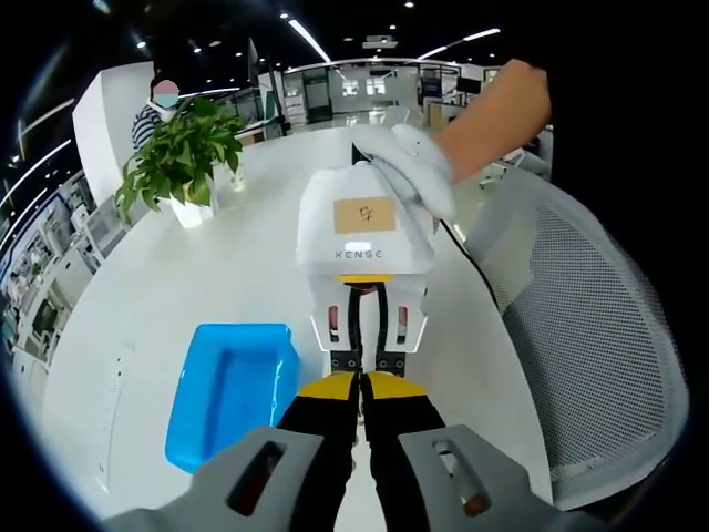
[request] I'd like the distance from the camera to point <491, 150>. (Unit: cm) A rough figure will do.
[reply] 17 centimeters
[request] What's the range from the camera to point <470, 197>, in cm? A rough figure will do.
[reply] 220 centimeters
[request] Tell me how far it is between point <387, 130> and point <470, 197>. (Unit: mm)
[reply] 2501 millimeters
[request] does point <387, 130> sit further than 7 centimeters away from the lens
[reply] yes
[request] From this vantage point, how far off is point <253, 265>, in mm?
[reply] 374 millimeters
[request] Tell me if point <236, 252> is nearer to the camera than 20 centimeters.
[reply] no
